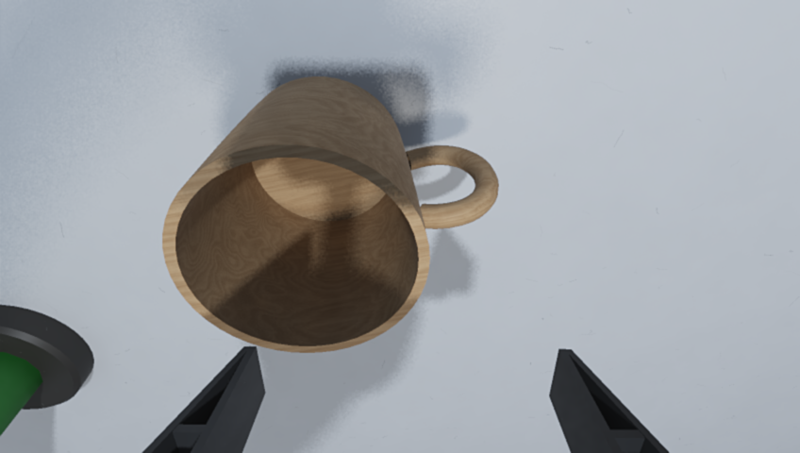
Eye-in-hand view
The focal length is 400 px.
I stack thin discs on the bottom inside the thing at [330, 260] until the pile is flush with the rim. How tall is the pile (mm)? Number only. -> 94
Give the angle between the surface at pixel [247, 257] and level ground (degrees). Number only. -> 89
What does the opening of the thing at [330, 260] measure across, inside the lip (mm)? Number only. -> 84
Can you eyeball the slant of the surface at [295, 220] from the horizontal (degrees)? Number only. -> 87
